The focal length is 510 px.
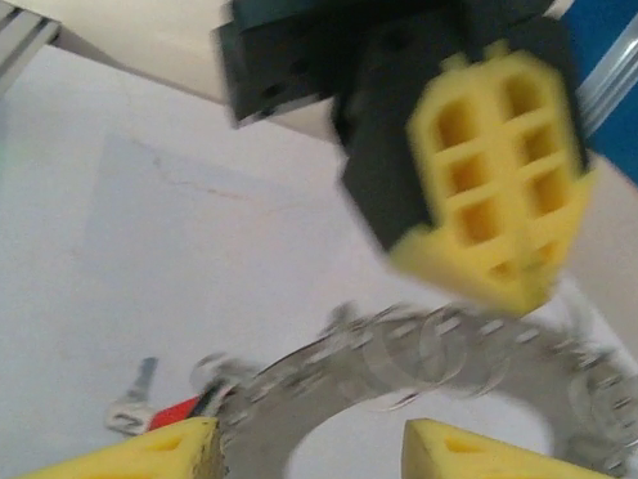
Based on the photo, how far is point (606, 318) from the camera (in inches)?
26.49

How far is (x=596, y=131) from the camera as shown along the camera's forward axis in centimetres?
77.8

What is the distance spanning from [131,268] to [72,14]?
0.415 metres

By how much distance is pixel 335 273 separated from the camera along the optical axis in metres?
0.456

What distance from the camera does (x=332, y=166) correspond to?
63.3 cm

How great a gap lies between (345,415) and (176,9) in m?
0.520

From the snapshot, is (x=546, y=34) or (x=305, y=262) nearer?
(x=546, y=34)

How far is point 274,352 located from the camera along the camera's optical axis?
350mm

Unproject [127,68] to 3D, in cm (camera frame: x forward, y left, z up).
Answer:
(64.7, 24.5, 21.8)

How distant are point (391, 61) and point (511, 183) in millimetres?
40

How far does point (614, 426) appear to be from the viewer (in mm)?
135

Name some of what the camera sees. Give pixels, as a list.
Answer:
- keyring (319, 393)

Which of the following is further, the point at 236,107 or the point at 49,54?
the point at 49,54

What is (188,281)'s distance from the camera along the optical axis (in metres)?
0.366

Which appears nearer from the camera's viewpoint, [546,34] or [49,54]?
[546,34]

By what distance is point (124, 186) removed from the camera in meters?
0.419

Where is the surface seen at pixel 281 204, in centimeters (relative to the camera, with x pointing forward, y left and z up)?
(50.8, 3.8, 3.5)

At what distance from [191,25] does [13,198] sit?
0.366 m
